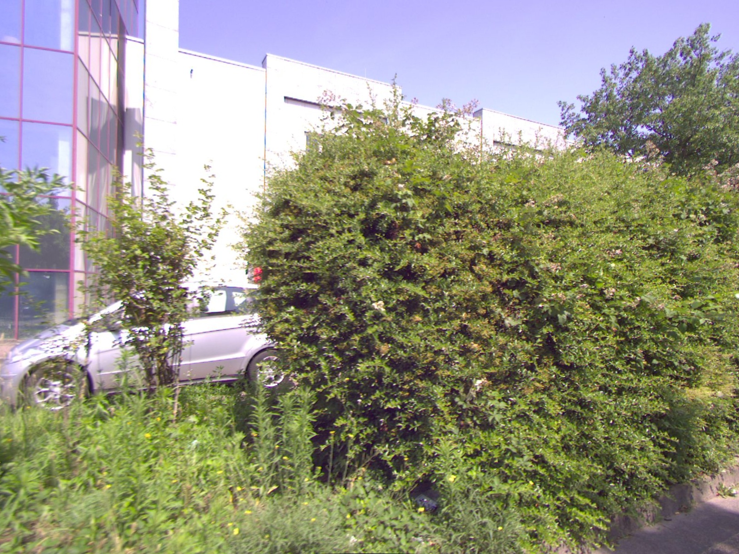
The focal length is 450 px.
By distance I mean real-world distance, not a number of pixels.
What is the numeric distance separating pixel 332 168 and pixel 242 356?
3967mm

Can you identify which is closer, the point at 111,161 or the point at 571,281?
the point at 571,281

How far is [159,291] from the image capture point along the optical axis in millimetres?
3364

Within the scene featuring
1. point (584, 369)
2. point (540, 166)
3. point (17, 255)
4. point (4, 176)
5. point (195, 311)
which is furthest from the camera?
point (540, 166)

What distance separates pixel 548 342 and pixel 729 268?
2422mm

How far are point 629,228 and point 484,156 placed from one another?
1329 millimetres

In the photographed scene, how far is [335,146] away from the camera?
3413 mm

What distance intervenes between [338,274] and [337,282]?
0.06 m

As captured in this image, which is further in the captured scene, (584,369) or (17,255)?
(584,369)

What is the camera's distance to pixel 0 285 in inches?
77.8

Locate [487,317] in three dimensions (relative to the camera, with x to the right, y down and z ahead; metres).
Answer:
(0.75, 0.25, 2.88)

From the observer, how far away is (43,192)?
250 cm

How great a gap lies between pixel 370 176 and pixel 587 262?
1.58m

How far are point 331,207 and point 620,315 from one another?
2108 millimetres

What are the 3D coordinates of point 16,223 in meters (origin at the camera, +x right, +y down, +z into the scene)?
(-1.71, -0.25, 2.21)

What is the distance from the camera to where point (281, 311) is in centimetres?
295

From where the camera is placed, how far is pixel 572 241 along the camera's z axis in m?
3.20

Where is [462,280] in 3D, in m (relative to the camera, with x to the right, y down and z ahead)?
(0.59, 0.02, 2.88)

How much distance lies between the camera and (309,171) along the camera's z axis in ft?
10.8

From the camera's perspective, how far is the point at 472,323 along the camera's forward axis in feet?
9.40

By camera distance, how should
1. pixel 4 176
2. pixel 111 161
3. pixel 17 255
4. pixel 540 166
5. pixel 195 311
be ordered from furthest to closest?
pixel 111 161 → pixel 540 166 → pixel 195 311 → pixel 4 176 → pixel 17 255

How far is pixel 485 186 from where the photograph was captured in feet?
11.2

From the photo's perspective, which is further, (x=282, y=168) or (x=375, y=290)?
(x=282, y=168)
